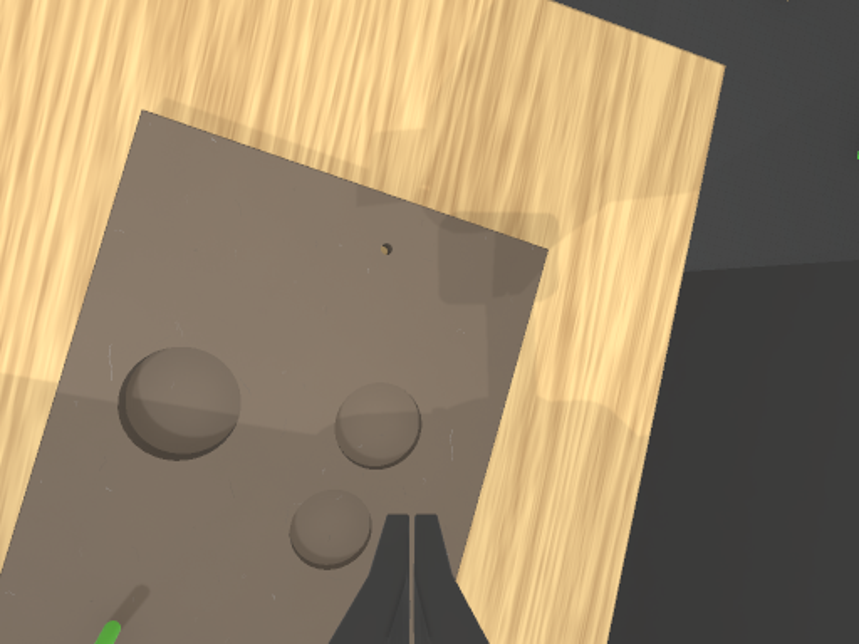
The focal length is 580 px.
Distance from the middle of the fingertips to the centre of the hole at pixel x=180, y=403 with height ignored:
2.4 in
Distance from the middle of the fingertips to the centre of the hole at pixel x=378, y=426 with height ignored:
0.4 in
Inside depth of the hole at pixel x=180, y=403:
0.4 in
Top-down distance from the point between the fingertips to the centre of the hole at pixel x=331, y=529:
1.3 in
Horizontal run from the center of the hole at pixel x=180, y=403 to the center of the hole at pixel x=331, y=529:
2.7 in
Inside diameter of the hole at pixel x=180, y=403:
1.5 in
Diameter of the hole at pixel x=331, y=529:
1.2 in
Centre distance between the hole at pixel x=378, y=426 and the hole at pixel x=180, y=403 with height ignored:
2.7 in
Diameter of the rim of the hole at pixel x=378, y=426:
1.3 in
